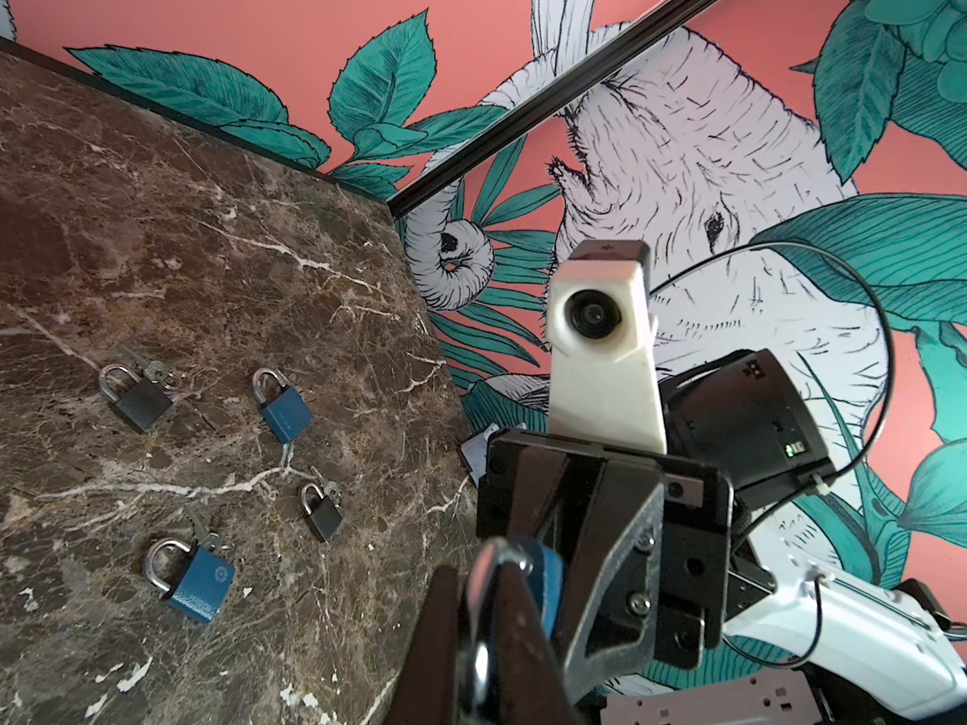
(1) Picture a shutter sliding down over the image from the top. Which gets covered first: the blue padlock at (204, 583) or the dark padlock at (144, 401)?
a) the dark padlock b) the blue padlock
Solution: a)
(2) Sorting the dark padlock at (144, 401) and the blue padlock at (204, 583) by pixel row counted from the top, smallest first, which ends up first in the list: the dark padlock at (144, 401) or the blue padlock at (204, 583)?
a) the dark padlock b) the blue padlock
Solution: a)
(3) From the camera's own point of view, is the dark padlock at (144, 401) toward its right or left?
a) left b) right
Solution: a)
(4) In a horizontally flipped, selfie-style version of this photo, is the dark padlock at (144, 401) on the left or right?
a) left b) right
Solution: b)
